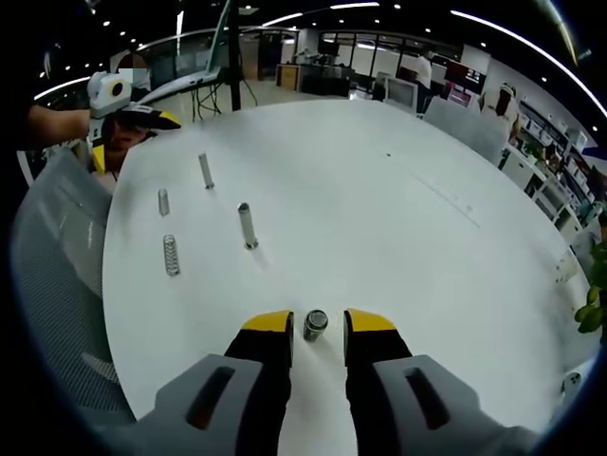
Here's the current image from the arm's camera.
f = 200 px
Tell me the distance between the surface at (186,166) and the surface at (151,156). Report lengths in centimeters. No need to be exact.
17 centimeters.
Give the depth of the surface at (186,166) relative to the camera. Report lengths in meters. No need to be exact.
0.33 meters.
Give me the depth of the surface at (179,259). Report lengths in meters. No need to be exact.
0.20 meters.
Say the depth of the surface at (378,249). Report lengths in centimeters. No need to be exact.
24 centimeters.
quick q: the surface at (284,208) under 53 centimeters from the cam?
Yes.
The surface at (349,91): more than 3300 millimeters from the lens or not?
Yes.
